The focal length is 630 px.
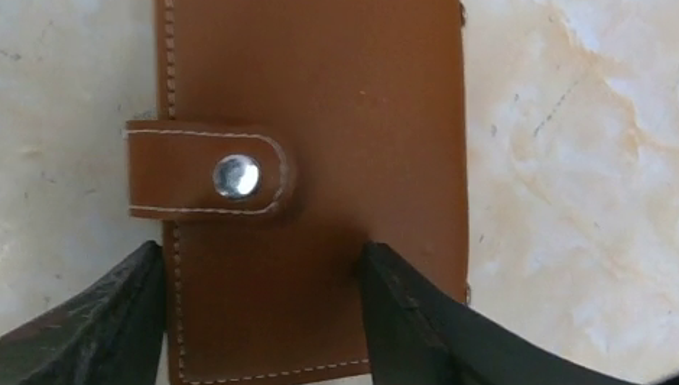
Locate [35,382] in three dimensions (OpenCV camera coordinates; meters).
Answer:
(-0.034, 0.021, 0.068)

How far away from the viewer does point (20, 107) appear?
139mm

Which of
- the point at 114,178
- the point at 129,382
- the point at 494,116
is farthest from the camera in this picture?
the point at 494,116

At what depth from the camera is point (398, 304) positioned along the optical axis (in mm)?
106

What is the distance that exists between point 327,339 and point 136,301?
54mm

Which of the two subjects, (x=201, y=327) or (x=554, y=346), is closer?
(x=201, y=327)

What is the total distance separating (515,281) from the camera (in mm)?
186

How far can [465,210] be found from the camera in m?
0.162

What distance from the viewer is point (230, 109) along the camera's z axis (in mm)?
137

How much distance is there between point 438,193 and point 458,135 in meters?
0.016

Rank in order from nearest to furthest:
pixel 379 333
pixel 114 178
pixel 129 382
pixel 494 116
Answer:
pixel 129 382
pixel 379 333
pixel 114 178
pixel 494 116

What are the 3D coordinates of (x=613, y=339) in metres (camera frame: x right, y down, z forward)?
(0.082, 0.044, 0.198)

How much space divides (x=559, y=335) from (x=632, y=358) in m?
0.028

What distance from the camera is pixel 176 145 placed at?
0.417 ft

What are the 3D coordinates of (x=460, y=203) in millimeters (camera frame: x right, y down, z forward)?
(30, 3, 159)

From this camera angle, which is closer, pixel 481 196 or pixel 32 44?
pixel 32 44

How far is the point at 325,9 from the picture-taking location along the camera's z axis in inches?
5.57

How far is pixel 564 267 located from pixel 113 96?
0.136m

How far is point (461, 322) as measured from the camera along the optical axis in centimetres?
9.8

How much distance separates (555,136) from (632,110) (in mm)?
28

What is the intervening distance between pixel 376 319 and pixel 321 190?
34 millimetres

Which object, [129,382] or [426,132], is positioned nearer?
[129,382]

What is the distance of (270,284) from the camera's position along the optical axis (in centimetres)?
14.2
